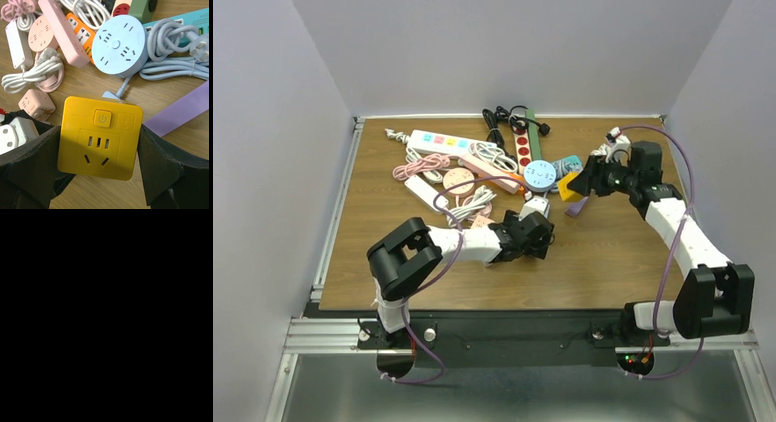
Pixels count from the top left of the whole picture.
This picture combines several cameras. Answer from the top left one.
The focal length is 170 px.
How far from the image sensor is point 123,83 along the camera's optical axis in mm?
323

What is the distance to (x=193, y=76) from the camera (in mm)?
279

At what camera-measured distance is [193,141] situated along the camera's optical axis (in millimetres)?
270

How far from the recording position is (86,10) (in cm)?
38.6

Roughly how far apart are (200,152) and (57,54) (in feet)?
1.12

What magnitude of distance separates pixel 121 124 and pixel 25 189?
0.07 metres

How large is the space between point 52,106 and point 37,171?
0.33m

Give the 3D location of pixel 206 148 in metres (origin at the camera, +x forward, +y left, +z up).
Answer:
(0.260, -0.156, -0.068)

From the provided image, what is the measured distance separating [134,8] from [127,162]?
0.28 meters

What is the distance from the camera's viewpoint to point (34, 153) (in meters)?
0.09

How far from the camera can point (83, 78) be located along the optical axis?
39.4 cm

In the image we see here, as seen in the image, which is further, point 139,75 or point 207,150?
point 139,75

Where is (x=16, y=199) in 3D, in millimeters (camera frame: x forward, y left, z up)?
(73, 38, -41)

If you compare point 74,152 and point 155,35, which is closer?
point 74,152

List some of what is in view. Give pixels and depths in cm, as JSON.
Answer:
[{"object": "pink strip", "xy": [63, 32], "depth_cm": 33.8}, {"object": "round blue socket", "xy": [119, 46], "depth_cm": 27.8}, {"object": "orange strip", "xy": [80, 34], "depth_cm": 37.2}, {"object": "small pink cube", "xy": [37, 104], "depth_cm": 37.7}, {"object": "white three-pin plug", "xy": [202, 43], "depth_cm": 23.1}, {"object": "teal strip", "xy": [200, 19], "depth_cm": 25.7}]

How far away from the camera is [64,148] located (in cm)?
12.7

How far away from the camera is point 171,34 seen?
24.4 cm

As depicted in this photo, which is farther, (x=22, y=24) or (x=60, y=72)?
(x=22, y=24)
